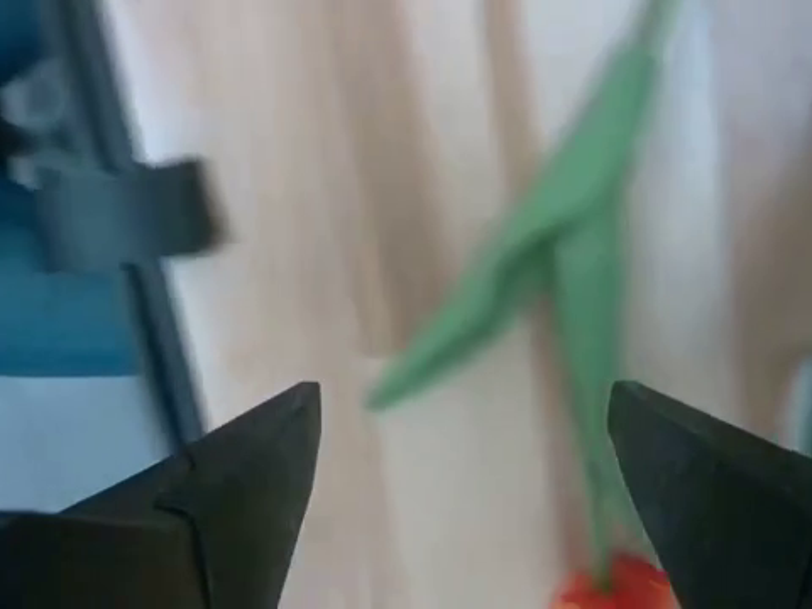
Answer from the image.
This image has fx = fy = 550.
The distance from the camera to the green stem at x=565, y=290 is 122 millimeters.
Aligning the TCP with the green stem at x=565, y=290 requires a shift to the right.
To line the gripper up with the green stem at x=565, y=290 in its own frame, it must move 16 millimeters up.
